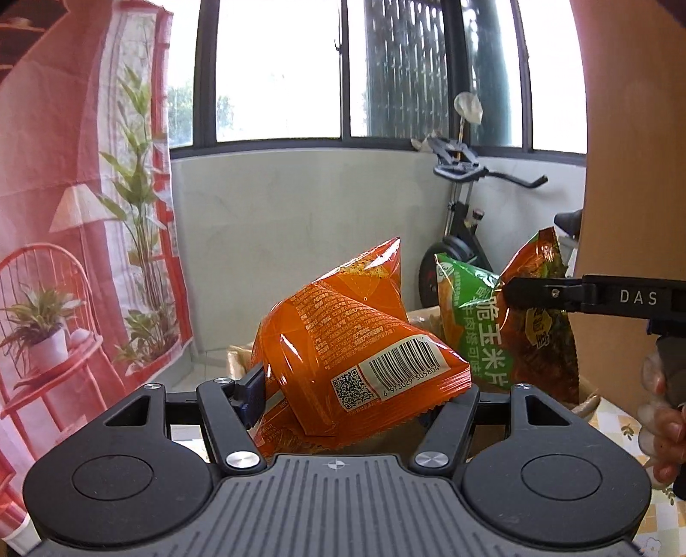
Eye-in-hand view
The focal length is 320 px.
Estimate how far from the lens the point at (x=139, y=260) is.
Around 3.2 feet
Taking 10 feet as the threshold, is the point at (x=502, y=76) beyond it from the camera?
No
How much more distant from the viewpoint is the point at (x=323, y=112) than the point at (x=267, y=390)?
Around 4.6 feet
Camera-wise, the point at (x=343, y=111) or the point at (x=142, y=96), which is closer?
The point at (x=142, y=96)
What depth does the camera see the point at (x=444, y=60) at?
Around 5.3 feet
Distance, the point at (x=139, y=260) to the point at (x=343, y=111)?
Around 4.1 feet
